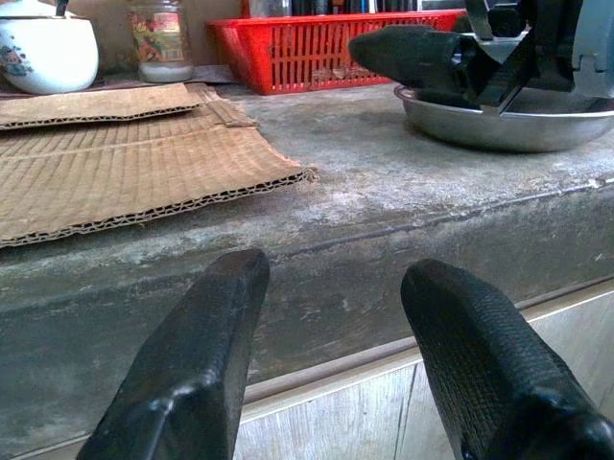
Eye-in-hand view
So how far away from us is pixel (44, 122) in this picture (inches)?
11.8 in.

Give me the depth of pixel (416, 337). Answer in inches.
3.7 in.

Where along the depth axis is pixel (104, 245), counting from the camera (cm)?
16.0 cm.

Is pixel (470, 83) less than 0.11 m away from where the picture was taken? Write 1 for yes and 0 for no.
0

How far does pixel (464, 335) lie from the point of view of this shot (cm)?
6.8 cm.

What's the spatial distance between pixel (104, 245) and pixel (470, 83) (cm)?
21.9 cm.

